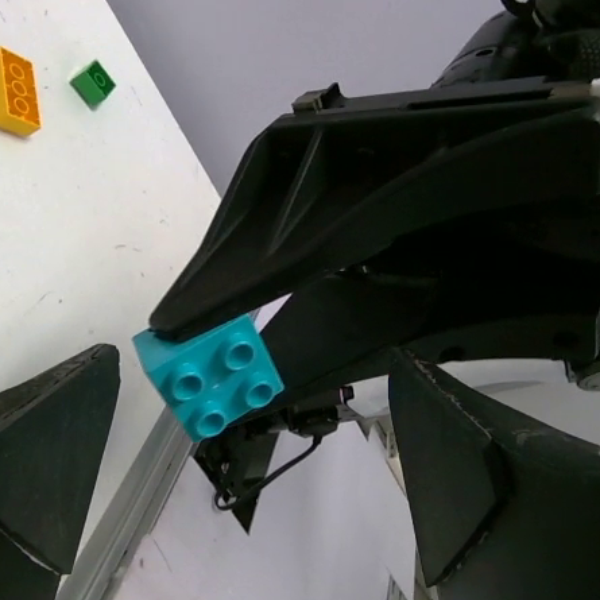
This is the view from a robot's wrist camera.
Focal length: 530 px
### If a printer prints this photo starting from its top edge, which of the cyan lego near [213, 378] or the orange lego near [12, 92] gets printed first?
the orange lego

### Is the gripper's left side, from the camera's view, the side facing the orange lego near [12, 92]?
yes

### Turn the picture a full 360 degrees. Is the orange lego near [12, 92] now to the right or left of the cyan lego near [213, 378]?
left

